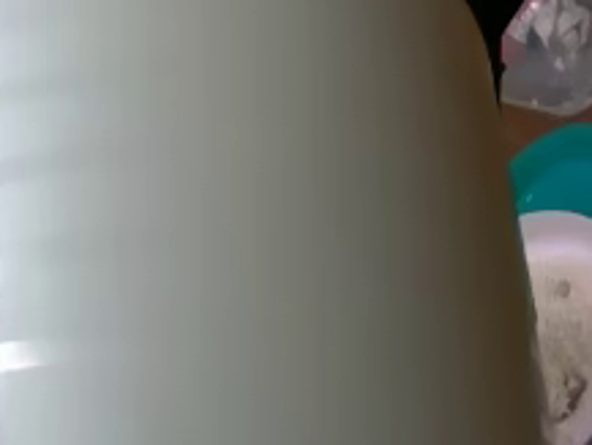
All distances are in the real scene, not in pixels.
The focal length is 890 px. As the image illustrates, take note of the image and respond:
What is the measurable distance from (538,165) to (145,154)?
0.544 metres

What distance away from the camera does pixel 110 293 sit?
0.062 meters

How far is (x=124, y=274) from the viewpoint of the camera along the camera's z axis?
6.3 cm

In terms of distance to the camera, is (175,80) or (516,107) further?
(516,107)

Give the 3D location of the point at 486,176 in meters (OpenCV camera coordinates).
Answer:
(0.017, -0.004, 0.085)

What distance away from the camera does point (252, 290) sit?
0.066m

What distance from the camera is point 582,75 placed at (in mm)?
592

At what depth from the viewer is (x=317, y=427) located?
64 mm

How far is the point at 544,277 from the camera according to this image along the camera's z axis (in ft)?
1.703

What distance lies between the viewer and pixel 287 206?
69 mm

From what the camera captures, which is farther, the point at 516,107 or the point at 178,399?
the point at 516,107

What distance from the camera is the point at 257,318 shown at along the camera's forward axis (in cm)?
6.6

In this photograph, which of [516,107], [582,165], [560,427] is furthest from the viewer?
[516,107]

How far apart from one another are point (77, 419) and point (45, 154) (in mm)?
20

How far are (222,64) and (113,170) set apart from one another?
0.49 inches

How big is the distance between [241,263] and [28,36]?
0.025m

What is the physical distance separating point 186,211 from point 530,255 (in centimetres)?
49.2

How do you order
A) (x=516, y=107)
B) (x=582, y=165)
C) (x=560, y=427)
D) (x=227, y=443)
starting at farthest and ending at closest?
(x=516, y=107) → (x=582, y=165) → (x=560, y=427) → (x=227, y=443)

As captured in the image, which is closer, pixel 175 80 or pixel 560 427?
pixel 175 80

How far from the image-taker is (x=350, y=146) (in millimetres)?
72

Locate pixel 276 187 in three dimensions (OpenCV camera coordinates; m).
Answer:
(-0.002, -0.003, 0.070)

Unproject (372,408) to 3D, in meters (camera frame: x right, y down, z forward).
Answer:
(0.005, 0.014, 0.067)
